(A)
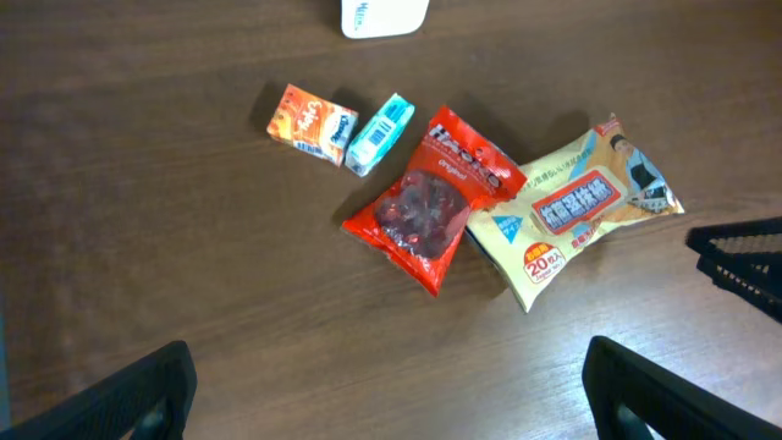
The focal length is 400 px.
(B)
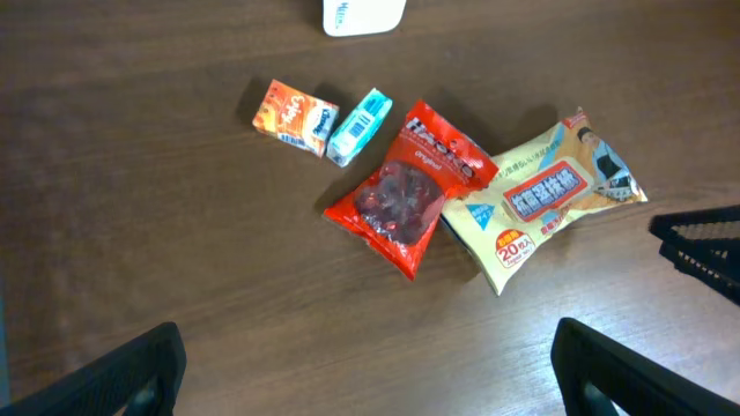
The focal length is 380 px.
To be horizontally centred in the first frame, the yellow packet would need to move left.
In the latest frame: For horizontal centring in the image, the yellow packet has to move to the left.
